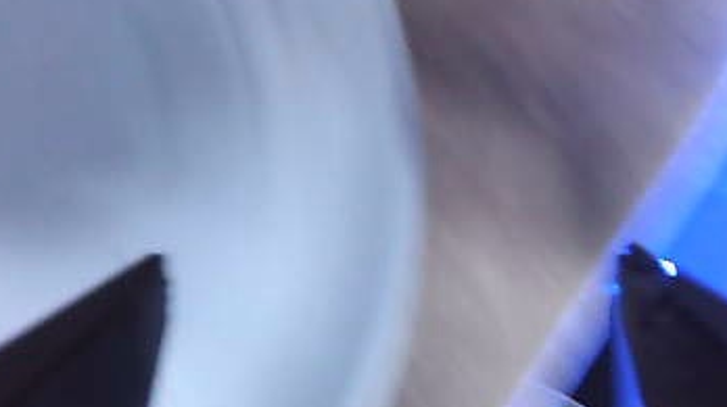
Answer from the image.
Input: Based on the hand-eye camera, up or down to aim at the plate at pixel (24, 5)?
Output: Up
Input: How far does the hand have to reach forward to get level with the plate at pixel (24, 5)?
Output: 52 millimeters
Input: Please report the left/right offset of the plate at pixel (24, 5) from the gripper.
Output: Left by 64 millimeters
